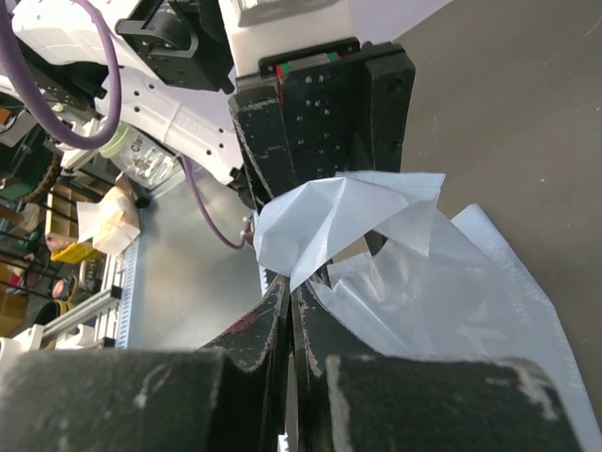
Depth of the spot at pixel (554, 299) from the viewer? Report lengths in inches. Format: JSON
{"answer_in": 14.7}
From where the camera stands, is the spot at pixel (234, 243) or the spot at pixel (511, 56) closer? Format: JSON
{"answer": "spot at pixel (511, 56)"}
Estimate the distance from the camera to the spot at pixel (9, 229). Report lengths in inches. Format: JSON
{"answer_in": 121.9}
Pick the farther one: the spot at pixel (265, 351) or the spot at pixel (261, 200). Format: JSON
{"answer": "spot at pixel (261, 200)"}
Please report the distance between the lens and the spot at pixel (1, 234). Report lengths in inches. Format: JSON
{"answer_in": 116.7}
